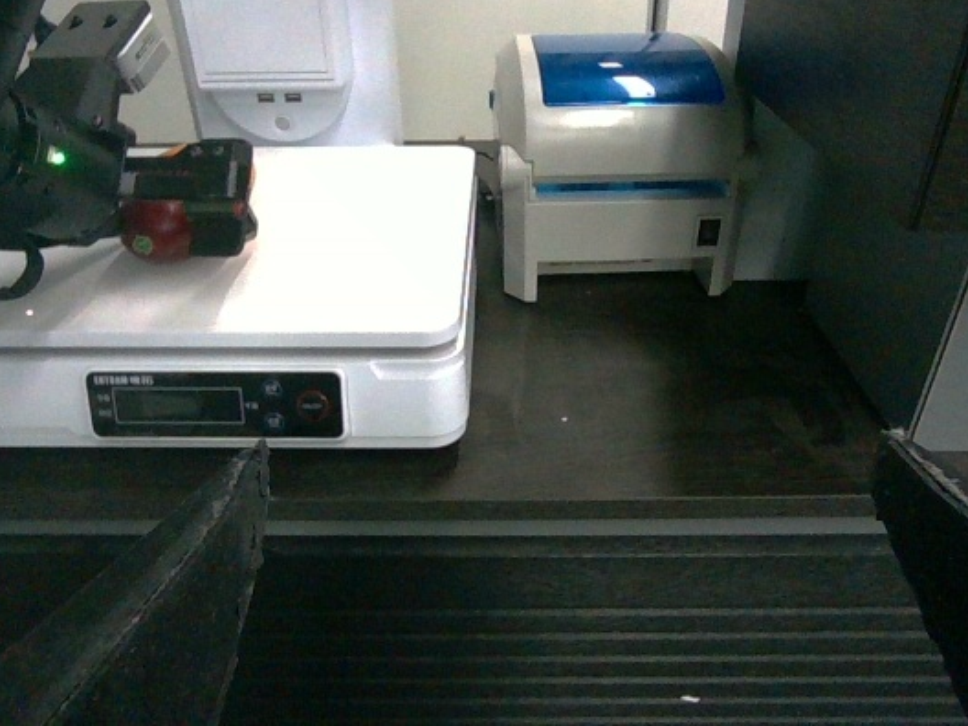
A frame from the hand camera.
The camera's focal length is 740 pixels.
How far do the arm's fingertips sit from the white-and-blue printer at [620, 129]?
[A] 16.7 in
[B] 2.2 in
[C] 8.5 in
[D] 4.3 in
[A]
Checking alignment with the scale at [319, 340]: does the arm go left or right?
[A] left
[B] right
[A]
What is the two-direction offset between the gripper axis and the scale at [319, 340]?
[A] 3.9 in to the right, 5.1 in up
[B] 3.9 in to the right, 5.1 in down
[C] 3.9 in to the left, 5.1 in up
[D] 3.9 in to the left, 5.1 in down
[D]
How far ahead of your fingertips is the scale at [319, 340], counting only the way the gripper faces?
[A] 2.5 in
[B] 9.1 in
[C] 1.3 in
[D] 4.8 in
[B]
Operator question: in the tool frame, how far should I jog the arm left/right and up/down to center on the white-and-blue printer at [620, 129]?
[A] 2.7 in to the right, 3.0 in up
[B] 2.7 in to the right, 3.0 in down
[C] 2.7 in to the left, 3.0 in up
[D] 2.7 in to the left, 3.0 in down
[B]
